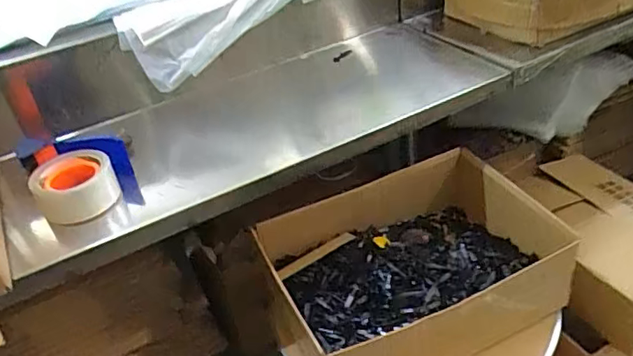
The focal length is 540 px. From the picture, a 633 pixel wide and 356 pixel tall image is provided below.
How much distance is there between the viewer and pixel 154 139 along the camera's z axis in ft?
3.540

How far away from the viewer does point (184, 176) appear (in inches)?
42.86

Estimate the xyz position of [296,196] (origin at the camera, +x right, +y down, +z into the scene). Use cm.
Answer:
(-3.0, 2.8, 83.2)

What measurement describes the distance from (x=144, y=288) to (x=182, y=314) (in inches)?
3.94

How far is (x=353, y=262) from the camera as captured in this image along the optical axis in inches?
34.68

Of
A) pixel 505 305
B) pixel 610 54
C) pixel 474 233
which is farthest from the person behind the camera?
pixel 610 54

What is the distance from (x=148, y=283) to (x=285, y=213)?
0.983 ft

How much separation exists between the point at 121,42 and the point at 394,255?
1.766 ft

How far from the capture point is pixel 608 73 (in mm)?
1529

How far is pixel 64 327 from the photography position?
0.950 metres

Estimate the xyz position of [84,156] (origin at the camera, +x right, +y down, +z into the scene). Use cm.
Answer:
(-30.7, -2.8, 71.8)

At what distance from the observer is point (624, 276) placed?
1064 mm

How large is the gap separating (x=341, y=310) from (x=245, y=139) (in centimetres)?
36.4

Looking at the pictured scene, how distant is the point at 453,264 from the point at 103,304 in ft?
1.990

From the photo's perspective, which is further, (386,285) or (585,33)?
(585,33)

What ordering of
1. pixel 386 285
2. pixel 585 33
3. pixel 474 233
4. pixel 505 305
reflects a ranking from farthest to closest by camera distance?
pixel 585 33 → pixel 474 233 → pixel 386 285 → pixel 505 305

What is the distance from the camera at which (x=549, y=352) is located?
0.767m

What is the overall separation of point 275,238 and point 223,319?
0.976 ft

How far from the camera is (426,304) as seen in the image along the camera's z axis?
787 millimetres

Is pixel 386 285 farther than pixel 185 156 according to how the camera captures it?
No

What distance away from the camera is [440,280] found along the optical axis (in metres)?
0.834

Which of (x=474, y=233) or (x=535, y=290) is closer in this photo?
(x=535, y=290)

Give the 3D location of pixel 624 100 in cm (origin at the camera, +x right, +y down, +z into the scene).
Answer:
(91.9, -23.2, 161.9)
